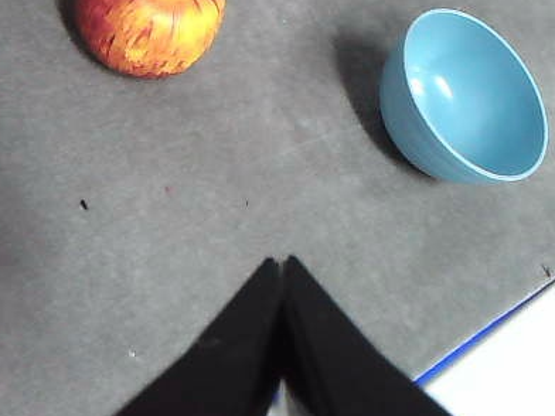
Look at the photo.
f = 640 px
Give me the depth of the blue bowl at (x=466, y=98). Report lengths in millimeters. 474 mm.
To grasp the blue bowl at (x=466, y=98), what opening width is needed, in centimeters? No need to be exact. 12 cm.
